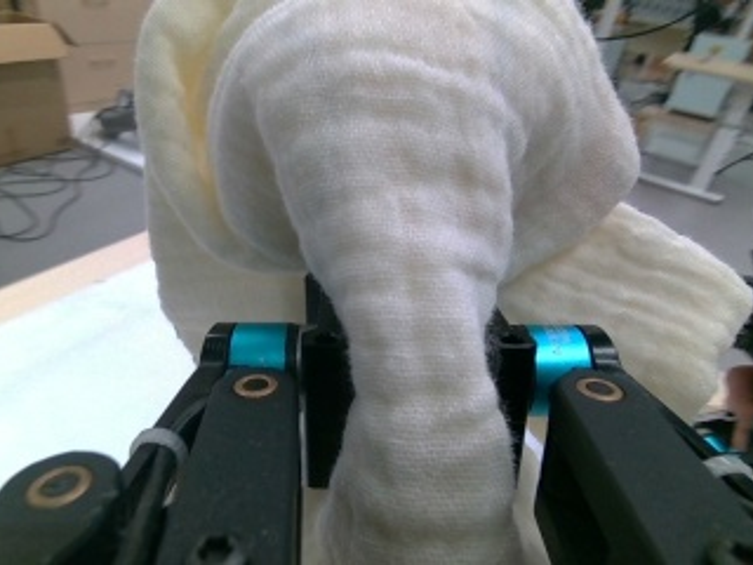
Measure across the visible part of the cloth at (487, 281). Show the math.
Real span ≈ 14.8 cm
Endpoints: (161, 281), (737, 281)
Span in pixels = 737 - 161 = 576 px
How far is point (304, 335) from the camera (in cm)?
8.7
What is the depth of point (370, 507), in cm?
6.7
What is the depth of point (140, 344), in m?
0.383
